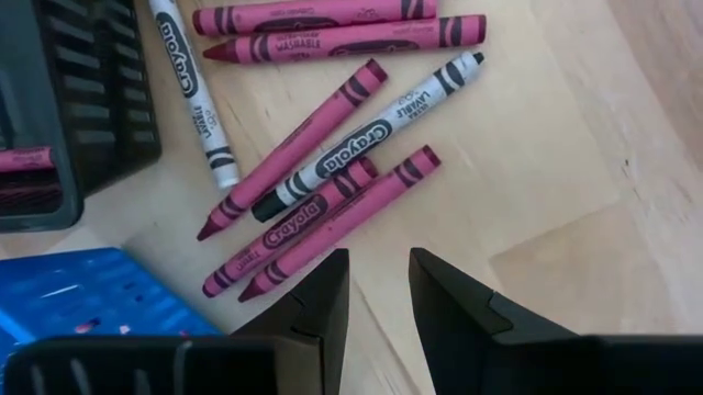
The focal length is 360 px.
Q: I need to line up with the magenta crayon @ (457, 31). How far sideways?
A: It's 2.1 cm to the right.
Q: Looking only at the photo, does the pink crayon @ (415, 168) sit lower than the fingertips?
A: No.
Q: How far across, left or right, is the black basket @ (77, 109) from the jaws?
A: Something like 8.1 cm to the left.
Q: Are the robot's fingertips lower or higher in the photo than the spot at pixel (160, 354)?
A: The robot's fingertips are higher in the photo.
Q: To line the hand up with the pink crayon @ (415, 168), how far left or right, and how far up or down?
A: Move the gripper 1.0 cm to the right and 2.5 cm up.
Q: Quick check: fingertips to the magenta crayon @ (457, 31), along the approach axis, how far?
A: 2.0 cm from the fingertips.
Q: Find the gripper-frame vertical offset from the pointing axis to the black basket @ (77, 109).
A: About 4.6 cm up.
